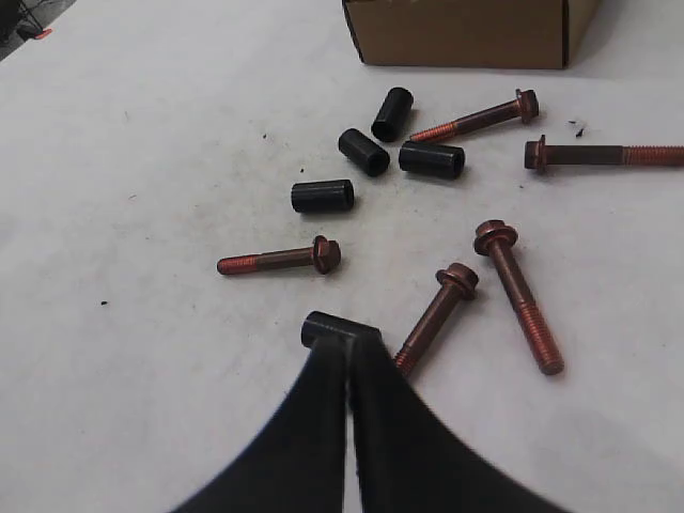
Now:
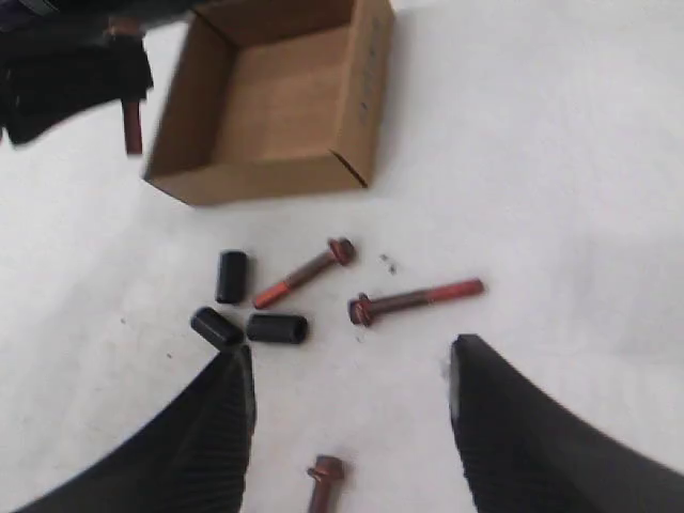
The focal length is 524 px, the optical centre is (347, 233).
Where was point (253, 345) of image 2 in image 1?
[396, 175]
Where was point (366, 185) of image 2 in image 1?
[566, 65]
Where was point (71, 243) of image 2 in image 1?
[231, 79]
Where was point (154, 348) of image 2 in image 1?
[287, 162]
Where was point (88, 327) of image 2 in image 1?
[225, 138]
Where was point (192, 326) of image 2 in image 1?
[336, 147]
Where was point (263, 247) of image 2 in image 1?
[432, 102]
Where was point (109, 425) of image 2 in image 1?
[218, 213]
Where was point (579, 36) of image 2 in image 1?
out of view
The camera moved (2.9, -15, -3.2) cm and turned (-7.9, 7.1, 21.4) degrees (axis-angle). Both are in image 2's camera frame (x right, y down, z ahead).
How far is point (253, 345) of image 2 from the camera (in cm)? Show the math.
Same point in image 1: (396, 175)
Lens distortion: small
With the camera's turn undone = (396, 175) rotated by (7.9, -7.1, -21.4) degrees = (294, 100)
Disparity in y = 100 − 345 = -245 px
Pixels from centre = 100 − 233 = -133 px
Depth = (focal length × move down − pixels from centre × move ahead) ÷ disparity = (524 × (-15) − (-133) × (-3.2)) ÷ (-245) = (-7860 − 425.6) ÷ (-245) = -8285.6 ÷ (-245) = 33.8 cm
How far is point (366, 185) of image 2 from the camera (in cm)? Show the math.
Same point in image 1: (566, 65)
Lens distortion: small
With the camera's turn undone = (566, 65) rotated by (7.9, -7.1, -21.4) degrees = (415, -70)
Disparity in y = -70 − 185 = -255 px
Pixels from centre = -70 − 233 = -303 px
Depth = (focal length × move down − pixels from centre × move ahead) ÷ disparity = (524 × (-15) − (-303) × (-3.2)) ÷ (-255) = (-7860 − 969.6) ÷ (-255) = -8829.6 ÷ (-255) = 34.6 cm
